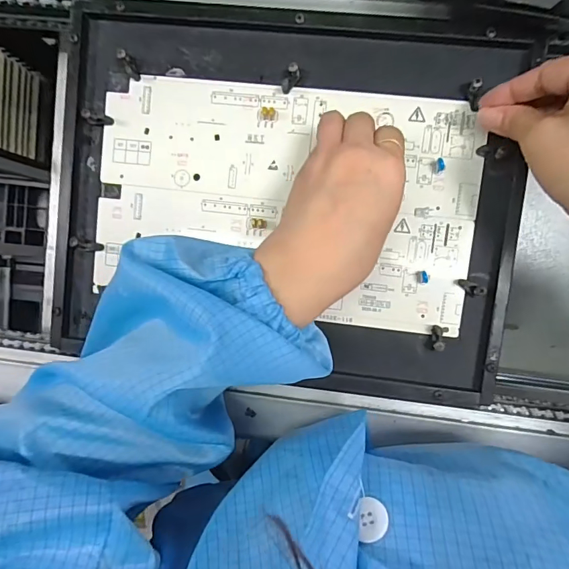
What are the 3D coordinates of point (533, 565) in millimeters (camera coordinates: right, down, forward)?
(104, 117, 172)

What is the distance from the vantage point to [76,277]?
0.359m

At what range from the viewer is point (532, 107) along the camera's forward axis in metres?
0.275

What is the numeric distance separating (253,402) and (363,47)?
0.279 meters

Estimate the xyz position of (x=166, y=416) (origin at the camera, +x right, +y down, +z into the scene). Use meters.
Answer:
(-0.059, 0.067, 0.216)

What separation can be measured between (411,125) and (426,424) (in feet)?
0.747

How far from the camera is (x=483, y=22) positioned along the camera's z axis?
0.304 m

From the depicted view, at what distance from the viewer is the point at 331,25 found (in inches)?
12.41

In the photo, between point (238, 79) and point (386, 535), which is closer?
point (386, 535)

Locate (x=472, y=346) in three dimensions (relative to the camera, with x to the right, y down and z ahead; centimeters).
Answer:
(14.5, 4.8, 32.3)

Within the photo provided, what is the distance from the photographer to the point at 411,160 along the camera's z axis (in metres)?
0.321

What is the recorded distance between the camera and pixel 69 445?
23.3cm

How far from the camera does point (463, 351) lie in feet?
1.066

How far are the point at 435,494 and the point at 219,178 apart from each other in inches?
10.28

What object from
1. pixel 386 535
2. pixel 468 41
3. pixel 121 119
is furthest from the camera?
pixel 121 119

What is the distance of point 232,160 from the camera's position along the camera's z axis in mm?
337

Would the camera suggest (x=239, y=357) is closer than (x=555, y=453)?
Yes

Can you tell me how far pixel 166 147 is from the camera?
0.342m

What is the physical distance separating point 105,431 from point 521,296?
0.391 meters

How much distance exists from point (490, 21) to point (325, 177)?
0.177m

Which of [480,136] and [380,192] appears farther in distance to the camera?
[480,136]

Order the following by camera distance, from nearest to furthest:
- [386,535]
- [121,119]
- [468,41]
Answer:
[386,535], [468,41], [121,119]

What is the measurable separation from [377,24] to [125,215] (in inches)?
9.34
